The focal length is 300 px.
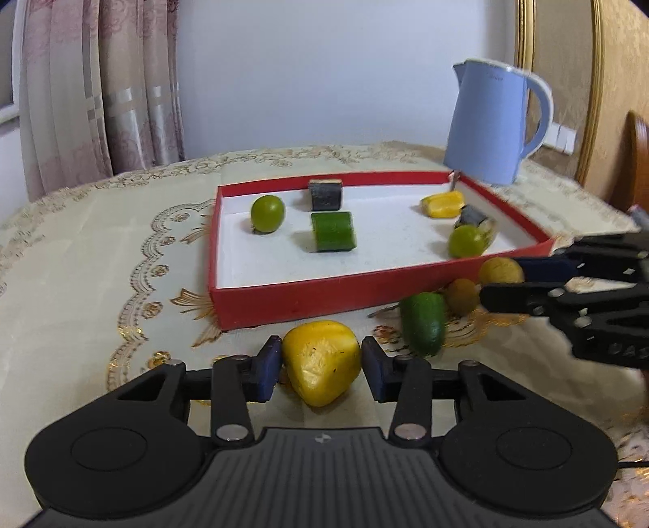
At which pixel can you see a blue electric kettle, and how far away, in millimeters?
(495, 122), 427 millimeters

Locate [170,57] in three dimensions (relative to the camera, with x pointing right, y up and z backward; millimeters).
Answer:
(-590, 821, -851)

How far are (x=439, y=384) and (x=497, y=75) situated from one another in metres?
0.536

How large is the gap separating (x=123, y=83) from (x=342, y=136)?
79.5 cm

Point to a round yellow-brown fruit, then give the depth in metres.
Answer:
(501, 270), 0.160 metres

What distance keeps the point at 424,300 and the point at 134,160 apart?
33.74 inches

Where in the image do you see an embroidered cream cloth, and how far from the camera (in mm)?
(102,264), 244 mm

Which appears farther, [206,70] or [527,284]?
[206,70]

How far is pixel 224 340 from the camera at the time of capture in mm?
184

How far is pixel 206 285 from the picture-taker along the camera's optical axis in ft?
0.744

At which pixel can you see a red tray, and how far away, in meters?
(308,303), 0.189 meters

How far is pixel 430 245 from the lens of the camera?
0.282 meters

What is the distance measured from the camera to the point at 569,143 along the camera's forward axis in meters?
0.762

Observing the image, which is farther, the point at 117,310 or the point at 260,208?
the point at 260,208

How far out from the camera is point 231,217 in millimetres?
317

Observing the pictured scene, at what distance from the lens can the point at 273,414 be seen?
14.5cm

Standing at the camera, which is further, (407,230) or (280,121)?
(280,121)

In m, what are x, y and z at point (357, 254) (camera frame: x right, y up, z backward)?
(0.030, 0.013, -0.262)

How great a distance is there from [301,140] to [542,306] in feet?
3.679

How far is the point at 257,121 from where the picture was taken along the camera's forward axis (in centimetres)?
106.6

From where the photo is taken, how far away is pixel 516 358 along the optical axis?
0.173 metres
